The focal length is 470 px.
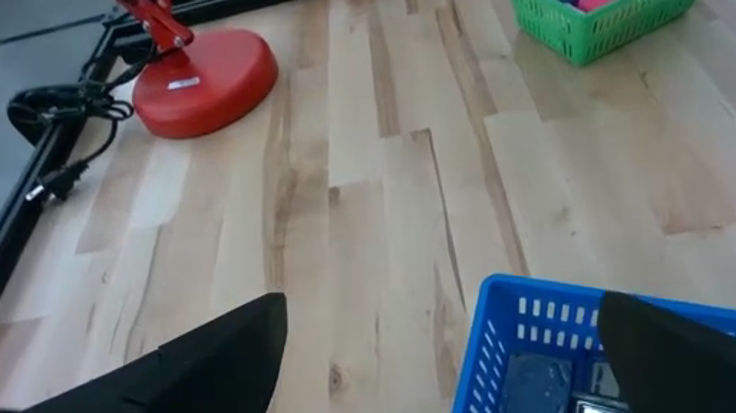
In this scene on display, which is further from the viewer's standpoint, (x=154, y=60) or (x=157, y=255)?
(x=154, y=60)

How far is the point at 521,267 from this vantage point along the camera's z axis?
0.945ft

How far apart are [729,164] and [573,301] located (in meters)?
0.183

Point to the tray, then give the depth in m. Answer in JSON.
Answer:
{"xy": [498, 373], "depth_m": 0.239}

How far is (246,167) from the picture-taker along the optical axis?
41.4 centimetres

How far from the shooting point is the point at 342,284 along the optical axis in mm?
315

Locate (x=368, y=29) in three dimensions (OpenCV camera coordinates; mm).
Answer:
(1, -189, 506)

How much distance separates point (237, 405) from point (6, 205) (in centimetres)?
46.1

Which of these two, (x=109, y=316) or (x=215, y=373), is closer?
(x=215, y=373)

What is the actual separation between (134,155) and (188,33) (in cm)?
12.7

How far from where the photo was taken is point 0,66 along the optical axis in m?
2.773

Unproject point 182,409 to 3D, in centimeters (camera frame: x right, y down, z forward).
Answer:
(-2.6, 2.9, 6.6)

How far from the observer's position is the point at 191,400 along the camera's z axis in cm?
6.8

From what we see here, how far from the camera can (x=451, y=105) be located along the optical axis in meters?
0.399

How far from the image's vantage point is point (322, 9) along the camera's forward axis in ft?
1.821

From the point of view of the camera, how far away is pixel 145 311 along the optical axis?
342 mm

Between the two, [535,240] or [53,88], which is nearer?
[535,240]

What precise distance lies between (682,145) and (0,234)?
0.548 m
